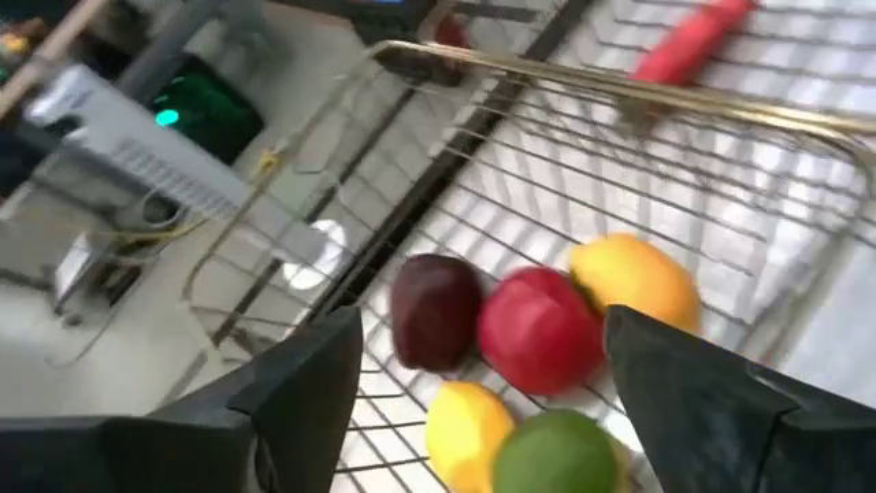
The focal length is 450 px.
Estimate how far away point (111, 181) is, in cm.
269.8
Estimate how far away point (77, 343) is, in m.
2.458
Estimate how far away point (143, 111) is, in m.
1.194
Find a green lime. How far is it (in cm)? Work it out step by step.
Location: (555, 458)
Edge pixels: (500, 451), (612, 451)
Size in the image = 612 - 500 = 112 px
Physical size ≈ 5.0 cm
Distance from the camera = focal length · physical size / size in the image = 450 · 5.0 / 112 = 20.1 cm
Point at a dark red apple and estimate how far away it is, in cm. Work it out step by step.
Location: (435, 300)
Edge pixels: (427, 368), (442, 256)
Size in the image = √((442 - 427)² + (368 - 256)²) = 113 px
Physical size ≈ 6.8 cm
Distance from the camera = focal length · physical size / size in the image = 450 · 6.8 / 113 = 27.1 cm
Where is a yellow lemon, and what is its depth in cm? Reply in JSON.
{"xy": [470, 425], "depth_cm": 22.6}
